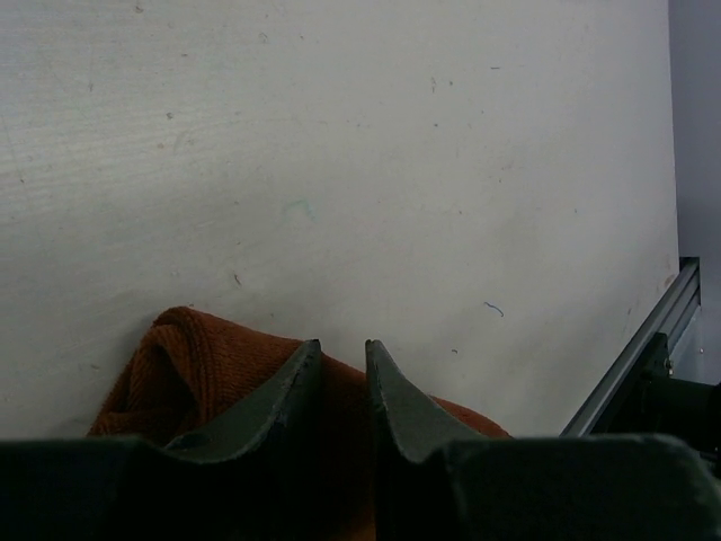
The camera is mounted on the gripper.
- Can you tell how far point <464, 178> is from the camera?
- 242 millimeters.
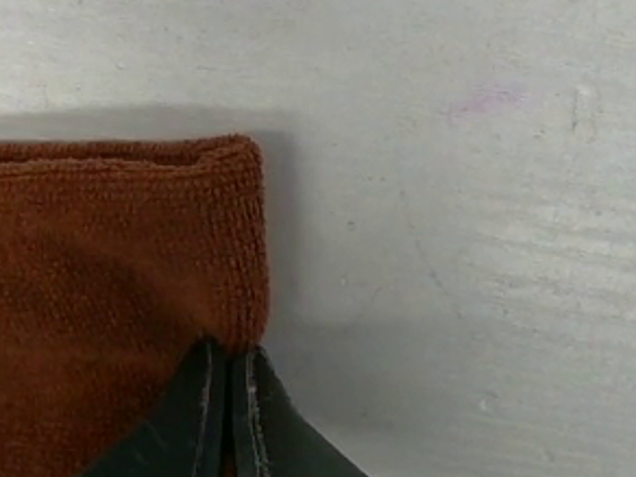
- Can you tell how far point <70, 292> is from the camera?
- 143 millimeters.
